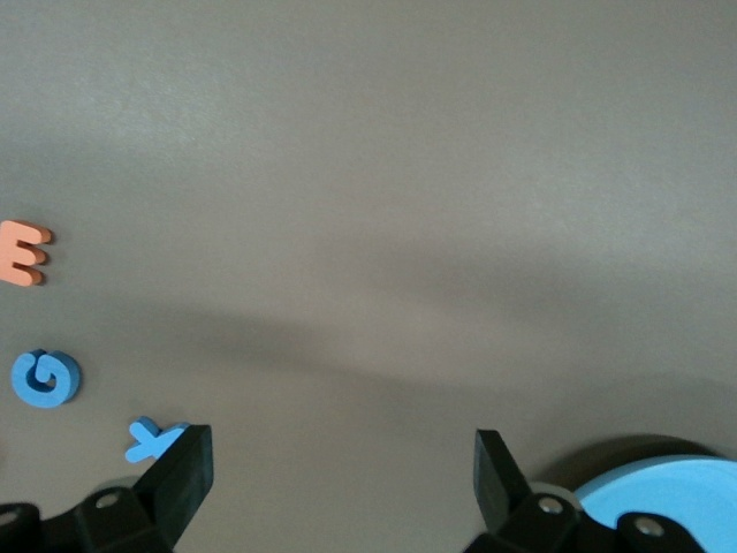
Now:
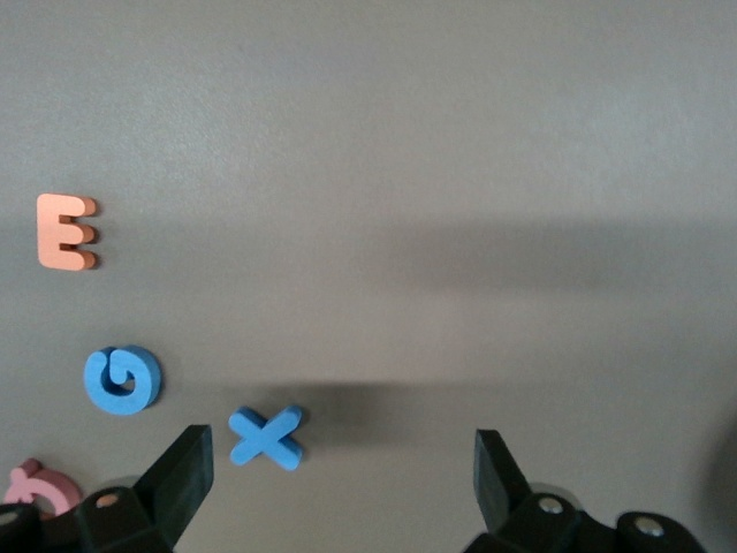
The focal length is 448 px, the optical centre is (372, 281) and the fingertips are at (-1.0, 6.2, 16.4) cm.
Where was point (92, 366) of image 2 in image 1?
[21, 364]
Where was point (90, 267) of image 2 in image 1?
[36, 284]
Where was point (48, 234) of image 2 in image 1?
[5, 253]
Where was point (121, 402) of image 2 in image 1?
[41, 397]
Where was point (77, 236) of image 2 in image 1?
[30, 259]
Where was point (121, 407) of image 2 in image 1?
[40, 401]
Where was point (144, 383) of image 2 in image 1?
[64, 384]
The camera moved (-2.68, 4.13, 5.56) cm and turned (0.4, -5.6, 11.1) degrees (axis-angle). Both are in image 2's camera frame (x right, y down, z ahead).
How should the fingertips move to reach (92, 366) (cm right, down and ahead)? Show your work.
Same point in image 1: (21, 364)
Lens distortion: small
With the camera's turn undone = (21, 364) rotated by (-0.4, 5.6, -11.1) degrees = (107, 420)
Shift in y = 420 - 366 = 54 px
Pixels from centre = 420 - 281 = 139 px
Depth = (focal length * move down - pixels from centre * move ahead) / shift = (448 * 4.13 - 139 * 5.56) / 54 = (1850.24 - 772.84) / 54 = 1077.4 / 54 = 20.0 cm
Right of the camera = (x - centre x) * depth / focal length = (92 - 372) * 20.0 / 448 = -12.5 cm
Down from the camera = (y - centre y) * depth / focal length = (366 - 281) * 20.0 / 448 = 3.8 cm
From the fingertips = (right, down, depth) - fingertips = (-12.5, 3.8, 20.0) - (-1.0, 6.2, 16.4) = (-11.5, -2.4, 3.6) cm
Is that point where the fingertips would close? no
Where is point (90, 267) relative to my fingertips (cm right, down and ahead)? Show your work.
Same point in image 1: (36, 284)
Lens distortion: small
With the camera's turn undone = (36, 284) rotated by (-0.4, 5.6, -11.1) degrees = (106, 343)
Shift in y = 343 - 267 = 76 px
Pixels from centre = 343 - 281 = 62 px
Depth = (focal length * move down - pixels from centre * move ahead) / shift = (448 * 4.13 - 62 * 5.56) / 76 = (1850.24 - 344.72) / 76 = 1505.52 / 76 = 19.8 cm
Right of the camera = (x - centre x) * depth / focal length = (90 - 372) * 19.8 / 448 = -12.5 cm
Down from the camera = (y - centre y) * depth / focal length = (267 - 281) * 19.8 / 448 = -0.6 cm
From the fingertips = (right, down, depth) - fingertips = (-12.5, -0.6, 19.8) - (-1.0, 6.2, 16.4) = (-11.5, -6.8, 3.4) cm
Is that point where the fingertips would close? no
